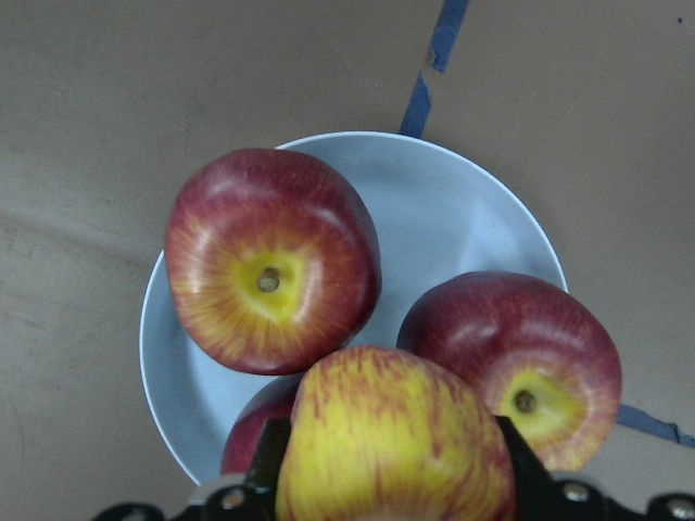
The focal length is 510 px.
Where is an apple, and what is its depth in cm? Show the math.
Pixel: (272, 244)
Edges: (272, 150), (272, 373)
Apparent size = 373 - 150 = 223 px
True size ≈ 7.4 cm
Distance = focal length × true size / apparent size = 510 × 7.4 / 223 = 16.9 cm
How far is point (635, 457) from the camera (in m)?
0.247
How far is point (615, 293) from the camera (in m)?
0.234
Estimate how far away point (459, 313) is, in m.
0.174
